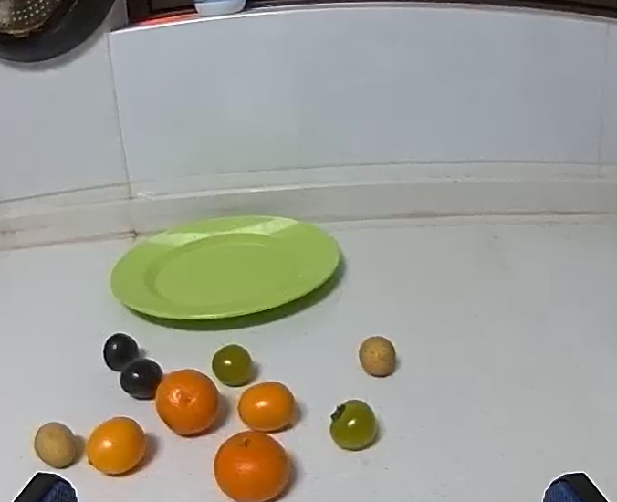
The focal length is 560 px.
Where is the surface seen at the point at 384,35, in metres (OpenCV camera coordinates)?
(0.083, -0.238, 0.583)

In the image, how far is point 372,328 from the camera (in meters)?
0.439

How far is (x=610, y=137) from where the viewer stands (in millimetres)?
624

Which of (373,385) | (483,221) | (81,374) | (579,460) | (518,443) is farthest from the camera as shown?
(483,221)

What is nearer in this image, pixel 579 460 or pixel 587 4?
pixel 579 460

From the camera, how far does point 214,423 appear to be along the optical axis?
1.127 ft

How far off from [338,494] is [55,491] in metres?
0.220

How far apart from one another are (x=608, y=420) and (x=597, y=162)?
0.425 meters

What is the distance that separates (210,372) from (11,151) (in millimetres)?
438

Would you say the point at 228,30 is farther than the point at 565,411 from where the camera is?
Yes

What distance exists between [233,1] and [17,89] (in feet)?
0.908

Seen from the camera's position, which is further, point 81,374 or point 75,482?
point 81,374

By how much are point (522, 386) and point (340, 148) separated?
365 millimetres

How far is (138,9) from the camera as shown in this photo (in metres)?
0.625

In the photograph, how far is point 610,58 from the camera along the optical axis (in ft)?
1.914

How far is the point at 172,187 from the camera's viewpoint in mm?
653

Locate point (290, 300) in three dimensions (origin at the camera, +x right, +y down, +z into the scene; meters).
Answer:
(-0.015, 0.043, 0.485)

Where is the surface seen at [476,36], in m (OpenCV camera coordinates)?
(0.187, -0.244, 0.582)

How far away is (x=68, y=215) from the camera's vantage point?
0.650m

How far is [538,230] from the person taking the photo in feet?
1.991

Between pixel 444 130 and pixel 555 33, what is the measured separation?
181mm

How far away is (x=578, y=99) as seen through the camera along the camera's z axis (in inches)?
23.91

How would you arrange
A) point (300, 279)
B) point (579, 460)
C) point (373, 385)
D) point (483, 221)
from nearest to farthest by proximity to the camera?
point (579, 460) < point (373, 385) < point (300, 279) < point (483, 221)
